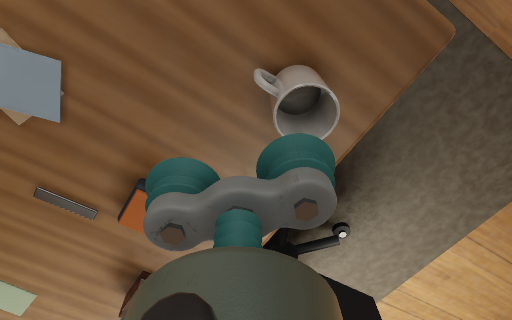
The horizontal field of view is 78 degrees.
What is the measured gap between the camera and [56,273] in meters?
0.68

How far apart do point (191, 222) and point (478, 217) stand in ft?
6.36

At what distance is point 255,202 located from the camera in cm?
10.8

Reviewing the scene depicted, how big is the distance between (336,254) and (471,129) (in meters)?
0.90

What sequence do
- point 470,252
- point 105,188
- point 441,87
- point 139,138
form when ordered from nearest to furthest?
point 139,138 → point 105,188 → point 441,87 → point 470,252

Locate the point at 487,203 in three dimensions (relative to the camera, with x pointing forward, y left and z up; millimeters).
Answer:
(1583, -1159, -218)

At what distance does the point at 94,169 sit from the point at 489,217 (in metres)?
1.86

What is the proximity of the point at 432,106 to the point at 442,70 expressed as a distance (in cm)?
14.8

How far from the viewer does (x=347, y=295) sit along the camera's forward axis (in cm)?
109.1

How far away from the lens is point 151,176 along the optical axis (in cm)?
12.9

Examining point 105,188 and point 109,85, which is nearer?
point 109,85

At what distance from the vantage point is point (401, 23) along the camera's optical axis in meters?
0.44

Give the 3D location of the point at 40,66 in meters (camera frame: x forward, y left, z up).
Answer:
(0.450, 0.307, 0.133)

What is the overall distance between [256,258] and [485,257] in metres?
2.25

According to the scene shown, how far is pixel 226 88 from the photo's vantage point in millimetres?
482

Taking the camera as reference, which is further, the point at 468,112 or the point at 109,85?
the point at 468,112

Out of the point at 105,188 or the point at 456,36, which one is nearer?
the point at 105,188

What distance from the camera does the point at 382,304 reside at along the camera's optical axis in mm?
2006

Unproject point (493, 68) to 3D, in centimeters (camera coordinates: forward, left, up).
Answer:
(122.6, -92.0, 35.5)

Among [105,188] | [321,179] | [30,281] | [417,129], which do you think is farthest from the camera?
[417,129]

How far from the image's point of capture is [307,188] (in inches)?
4.17

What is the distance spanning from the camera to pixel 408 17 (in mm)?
438

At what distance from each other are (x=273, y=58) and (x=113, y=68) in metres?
0.23
